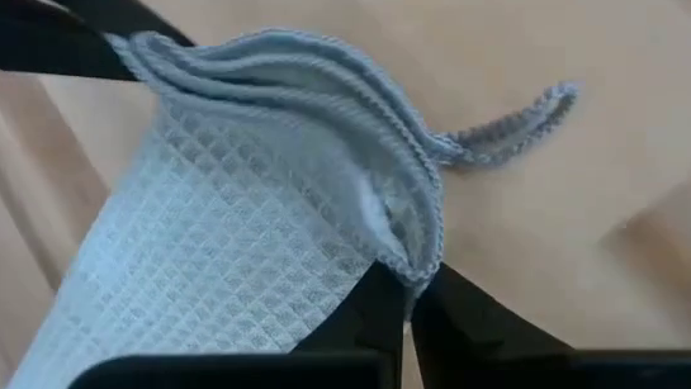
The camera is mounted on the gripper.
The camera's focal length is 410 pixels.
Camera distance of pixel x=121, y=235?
About 15.4 cm.

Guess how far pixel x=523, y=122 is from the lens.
About 8.8 cm.

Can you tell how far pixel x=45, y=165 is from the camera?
About 21.1 cm.

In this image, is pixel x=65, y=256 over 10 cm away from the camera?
Yep.

